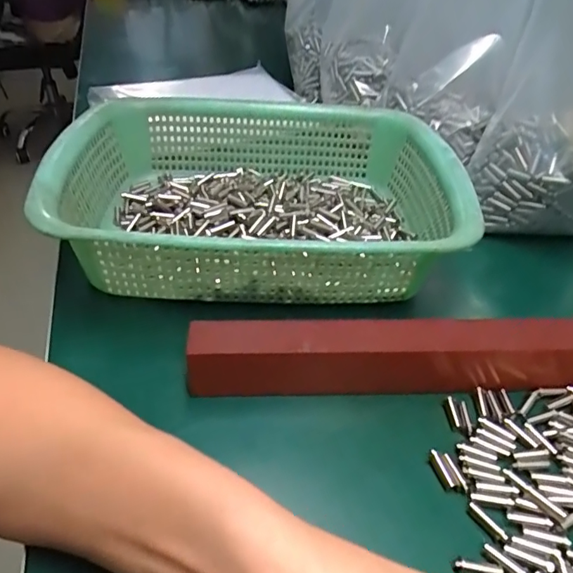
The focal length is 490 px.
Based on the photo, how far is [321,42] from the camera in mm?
630

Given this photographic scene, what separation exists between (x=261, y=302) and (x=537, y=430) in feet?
0.616

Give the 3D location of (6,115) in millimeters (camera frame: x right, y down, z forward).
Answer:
(-1027, -629, 1800)

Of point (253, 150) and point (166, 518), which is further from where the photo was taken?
point (253, 150)

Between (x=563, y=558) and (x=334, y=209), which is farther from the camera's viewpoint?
(x=334, y=209)

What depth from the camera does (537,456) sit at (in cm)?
26.5

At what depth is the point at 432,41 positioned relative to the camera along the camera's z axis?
1.538 ft

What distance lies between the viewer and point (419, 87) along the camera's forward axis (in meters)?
0.482

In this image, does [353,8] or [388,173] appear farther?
[353,8]

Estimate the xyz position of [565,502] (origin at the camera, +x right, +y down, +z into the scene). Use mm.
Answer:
(139, 108, 245)

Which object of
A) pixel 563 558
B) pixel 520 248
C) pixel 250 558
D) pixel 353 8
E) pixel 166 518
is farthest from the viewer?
pixel 353 8

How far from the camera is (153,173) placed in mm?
461

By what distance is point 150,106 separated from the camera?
436 mm

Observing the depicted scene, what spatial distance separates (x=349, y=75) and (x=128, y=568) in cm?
53.7

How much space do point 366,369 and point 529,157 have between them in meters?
0.238

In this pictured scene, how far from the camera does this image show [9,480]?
0.191 metres

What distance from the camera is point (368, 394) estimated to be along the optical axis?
11.77 inches

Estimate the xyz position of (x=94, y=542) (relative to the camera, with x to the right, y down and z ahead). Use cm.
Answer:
(-7.3, 9.7, 18.6)

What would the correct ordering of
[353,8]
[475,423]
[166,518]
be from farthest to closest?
1. [353,8]
2. [475,423]
3. [166,518]

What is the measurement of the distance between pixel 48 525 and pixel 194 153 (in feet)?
1.178

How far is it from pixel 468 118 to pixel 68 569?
0.460 metres

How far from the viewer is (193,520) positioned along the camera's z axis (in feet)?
0.551

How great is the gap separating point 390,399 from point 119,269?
188mm
